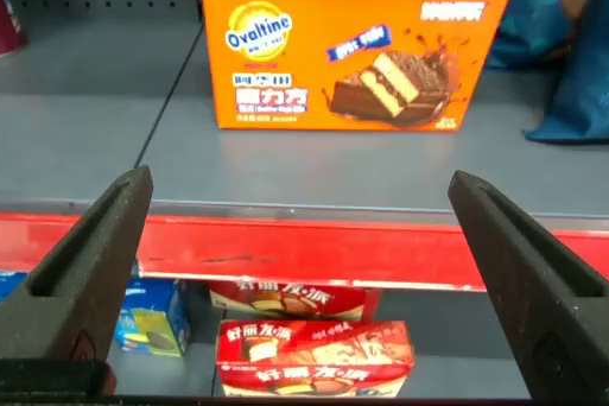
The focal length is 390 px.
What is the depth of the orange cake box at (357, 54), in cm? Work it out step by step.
Physical size ≈ 17.2 cm
Endpoints: (209, 54), (486, 54)
Apparent size = 486 − 209 = 277 px
Depth = focal length × physical size ÷ apparent size = 390 × 17.2 ÷ 277 = 24.2 cm
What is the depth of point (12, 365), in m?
0.060
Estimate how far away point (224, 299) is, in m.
0.648
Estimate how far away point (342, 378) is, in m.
0.549
